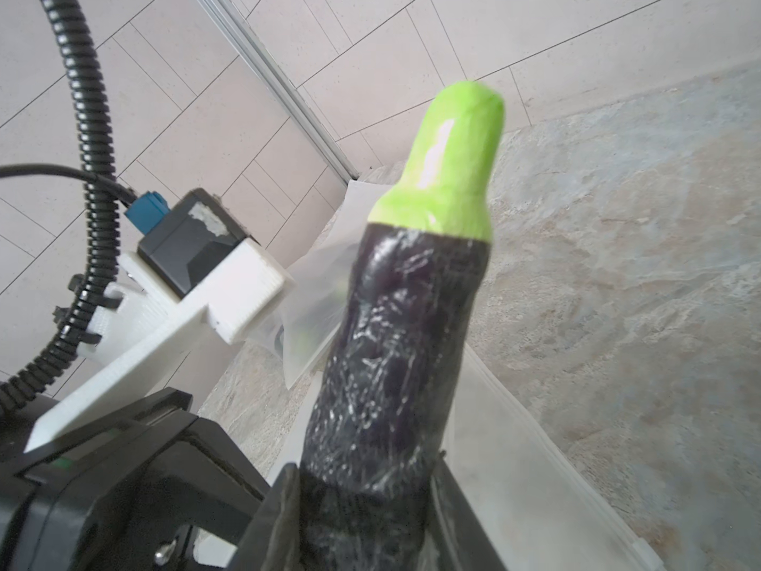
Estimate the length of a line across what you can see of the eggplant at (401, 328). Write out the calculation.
Physical size: about 2.5 cm
Opposite edges: (344, 315), (463, 342)
Apparent size = sqrt((463 - 344)^2 + (342 - 315)^2) = 122 px
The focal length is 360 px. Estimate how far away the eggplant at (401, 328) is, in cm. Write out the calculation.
Depth = focal length * physical size / apparent size = 360 * 2.5 / 122 = 7.4 cm
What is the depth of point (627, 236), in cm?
29.7
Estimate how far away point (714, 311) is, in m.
0.229
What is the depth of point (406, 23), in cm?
48.9
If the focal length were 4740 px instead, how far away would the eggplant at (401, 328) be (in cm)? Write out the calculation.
Depth = focal length * physical size / apparent size = 4740 * 2.5 / 122 = 97.1 cm
